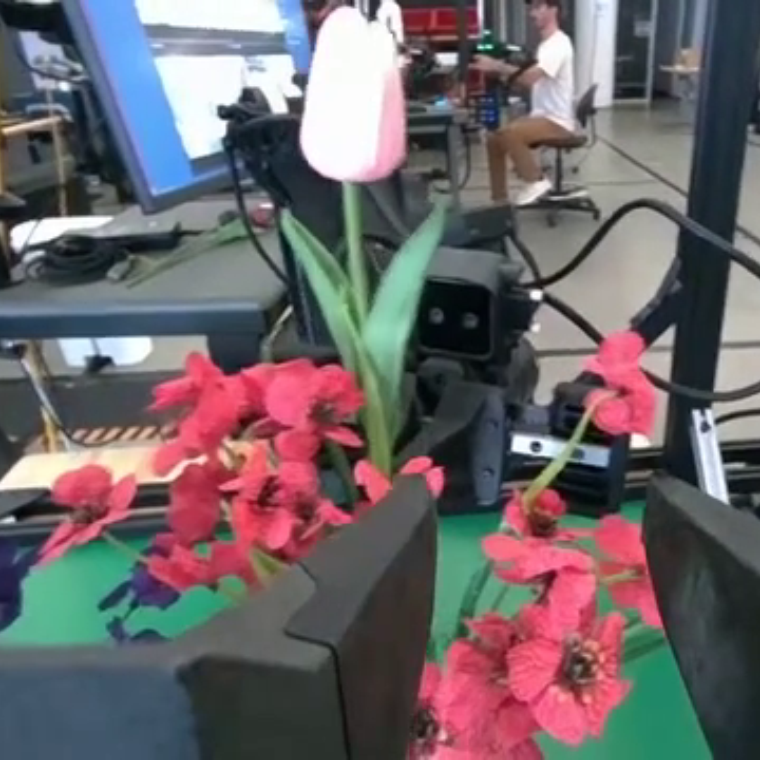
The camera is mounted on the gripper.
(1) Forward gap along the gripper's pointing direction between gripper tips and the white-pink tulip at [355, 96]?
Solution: 9.8 cm
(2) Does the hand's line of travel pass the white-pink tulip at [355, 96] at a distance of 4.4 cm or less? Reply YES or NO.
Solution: NO
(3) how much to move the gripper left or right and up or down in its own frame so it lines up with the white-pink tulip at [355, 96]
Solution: 4.4 cm left, 6.6 cm up
